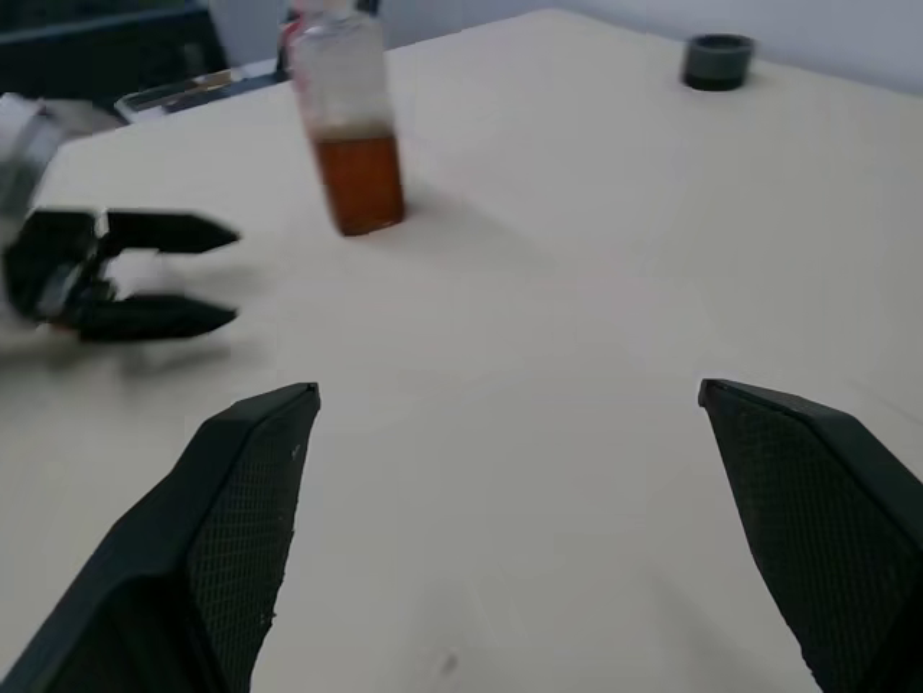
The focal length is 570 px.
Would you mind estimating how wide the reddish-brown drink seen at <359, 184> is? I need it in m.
0.053 metres
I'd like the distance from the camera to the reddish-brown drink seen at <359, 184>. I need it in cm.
39.7 centimetres
